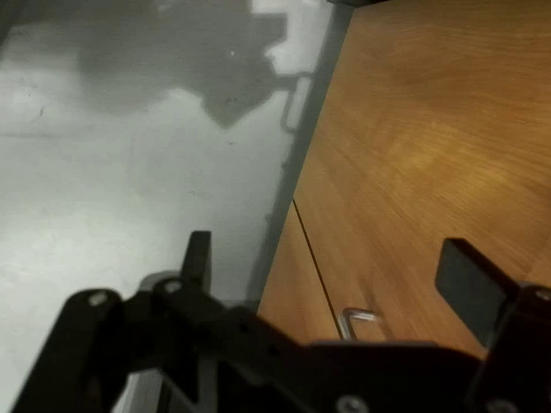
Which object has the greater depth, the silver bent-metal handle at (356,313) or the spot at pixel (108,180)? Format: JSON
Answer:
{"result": "spot at pixel (108,180)"}
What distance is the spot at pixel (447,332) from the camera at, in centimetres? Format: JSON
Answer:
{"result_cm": 28.8}
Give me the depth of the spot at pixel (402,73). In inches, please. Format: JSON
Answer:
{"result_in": 18.7}
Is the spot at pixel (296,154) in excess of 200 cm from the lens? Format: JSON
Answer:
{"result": false}
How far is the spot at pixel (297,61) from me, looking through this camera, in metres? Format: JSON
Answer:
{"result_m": 0.872}
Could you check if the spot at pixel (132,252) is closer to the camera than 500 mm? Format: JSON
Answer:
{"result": false}
